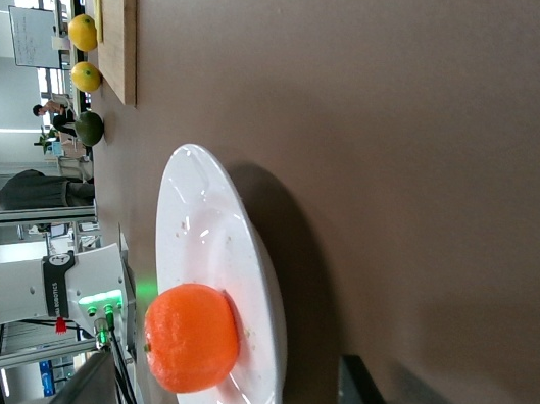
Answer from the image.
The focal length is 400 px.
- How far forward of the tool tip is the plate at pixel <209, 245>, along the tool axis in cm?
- In the gripper's forward direction, the gap from the tips to the plate at pixel <209, 245> measures 15 centimetres.
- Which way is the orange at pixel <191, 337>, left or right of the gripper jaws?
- With respect to the fingers, the orange at pixel <191, 337> is located on the left.
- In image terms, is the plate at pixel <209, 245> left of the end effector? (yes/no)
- yes
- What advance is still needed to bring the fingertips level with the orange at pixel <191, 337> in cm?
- Only counting the approach direction, the orange at pixel <191, 337> is forward of the fingertip plane by 9 centimetres.
